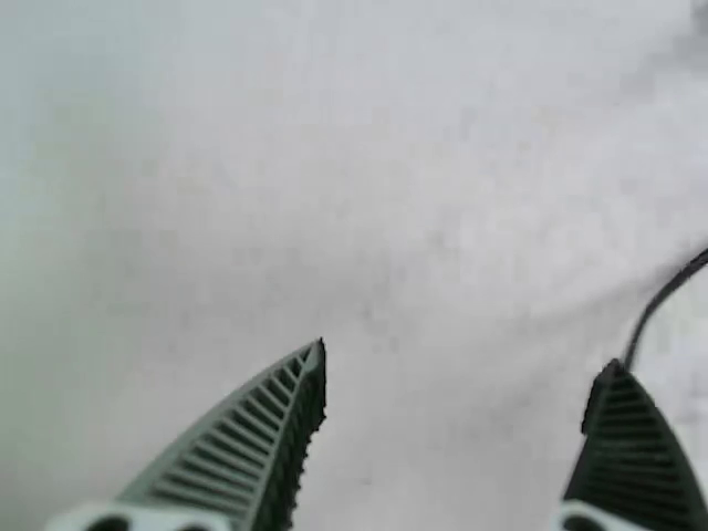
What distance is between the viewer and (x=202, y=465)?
0.09 meters

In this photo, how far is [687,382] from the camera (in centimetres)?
18.3

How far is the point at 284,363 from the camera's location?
0.12 metres

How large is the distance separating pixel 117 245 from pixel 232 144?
0.06m

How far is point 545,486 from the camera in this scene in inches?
7.14

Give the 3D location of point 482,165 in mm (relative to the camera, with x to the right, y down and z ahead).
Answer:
(51, -40, 200)

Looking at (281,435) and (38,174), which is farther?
(38,174)

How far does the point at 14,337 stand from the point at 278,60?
0.16 m

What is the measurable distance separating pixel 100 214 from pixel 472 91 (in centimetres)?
16.2

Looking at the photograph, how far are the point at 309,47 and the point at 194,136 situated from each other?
62mm

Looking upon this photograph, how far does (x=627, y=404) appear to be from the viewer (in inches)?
4.00

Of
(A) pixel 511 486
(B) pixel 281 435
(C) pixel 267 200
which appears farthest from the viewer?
(C) pixel 267 200

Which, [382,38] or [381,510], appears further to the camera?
[382,38]

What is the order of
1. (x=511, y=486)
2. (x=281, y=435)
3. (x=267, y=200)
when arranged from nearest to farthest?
(x=281, y=435), (x=511, y=486), (x=267, y=200)

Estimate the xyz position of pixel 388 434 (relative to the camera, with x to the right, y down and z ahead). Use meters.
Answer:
(0.013, 0.063, 0.188)

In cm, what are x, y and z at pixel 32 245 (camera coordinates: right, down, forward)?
(-13.5, -0.9, 21.0)

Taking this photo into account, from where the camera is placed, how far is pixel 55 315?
20.5 cm

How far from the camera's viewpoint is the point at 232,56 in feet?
0.71

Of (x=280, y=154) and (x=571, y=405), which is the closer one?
(x=571, y=405)

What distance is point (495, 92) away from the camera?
0.670 ft

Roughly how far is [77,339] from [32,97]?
0.11m

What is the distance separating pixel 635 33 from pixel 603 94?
0.03m

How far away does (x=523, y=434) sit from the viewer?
185mm
